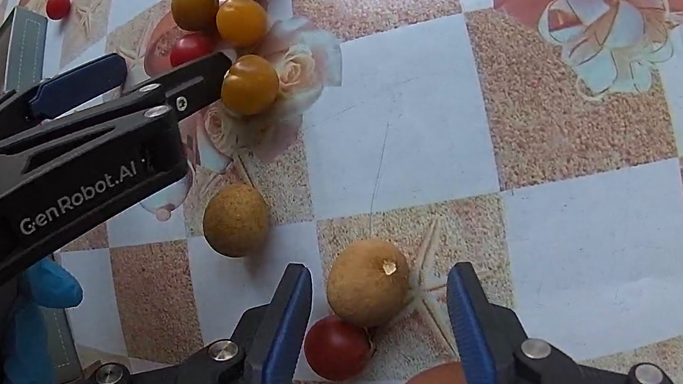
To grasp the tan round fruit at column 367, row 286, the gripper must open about 2.4 cm.
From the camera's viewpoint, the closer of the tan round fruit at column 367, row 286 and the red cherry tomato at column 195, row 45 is the tan round fruit.
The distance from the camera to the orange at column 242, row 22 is 14.1 cm.
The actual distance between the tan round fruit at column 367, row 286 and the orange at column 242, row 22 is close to 10.9 cm.
